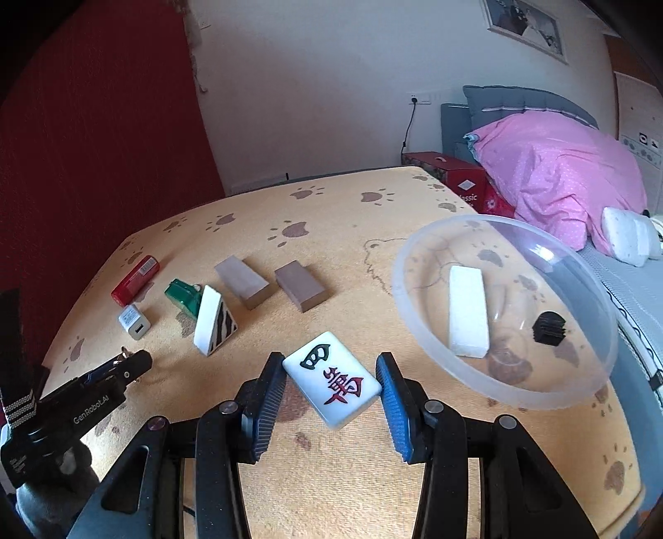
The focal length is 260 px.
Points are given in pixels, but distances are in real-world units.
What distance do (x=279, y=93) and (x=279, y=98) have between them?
0.107ft

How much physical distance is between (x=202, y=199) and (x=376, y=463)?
1.508 metres

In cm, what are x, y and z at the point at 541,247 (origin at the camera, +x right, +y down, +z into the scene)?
(24.0, -5.1, 21.9)

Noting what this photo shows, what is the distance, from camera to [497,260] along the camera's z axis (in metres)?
0.245

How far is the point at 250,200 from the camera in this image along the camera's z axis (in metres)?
0.478

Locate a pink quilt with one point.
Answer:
(560, 174)

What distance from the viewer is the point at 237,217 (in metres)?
0.420

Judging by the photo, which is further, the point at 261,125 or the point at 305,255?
the point at 261,125

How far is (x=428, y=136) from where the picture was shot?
4.737 ft

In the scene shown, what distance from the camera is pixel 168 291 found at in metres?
0.225

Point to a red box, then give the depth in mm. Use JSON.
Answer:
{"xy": [464, 178], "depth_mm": 1130}

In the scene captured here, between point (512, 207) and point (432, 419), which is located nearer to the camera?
point (432, 419)

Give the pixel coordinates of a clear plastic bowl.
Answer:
[419, 332]

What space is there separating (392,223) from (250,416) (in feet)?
1.001

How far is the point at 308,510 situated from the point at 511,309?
226 millimetres

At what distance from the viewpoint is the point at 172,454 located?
2.21 inches

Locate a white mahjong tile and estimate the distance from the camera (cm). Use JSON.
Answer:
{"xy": [332, 379], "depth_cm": 10.6}

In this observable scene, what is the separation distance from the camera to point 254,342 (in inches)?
8.41

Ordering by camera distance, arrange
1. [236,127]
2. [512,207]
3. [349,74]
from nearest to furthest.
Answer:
[512,207] < [349,74] < [236,127]

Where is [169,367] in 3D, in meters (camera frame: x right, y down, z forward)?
(-0.157, 0.072, 0.202)

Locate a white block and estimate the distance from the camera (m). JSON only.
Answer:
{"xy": [467, 311], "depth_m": 0.184}

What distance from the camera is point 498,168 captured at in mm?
1032
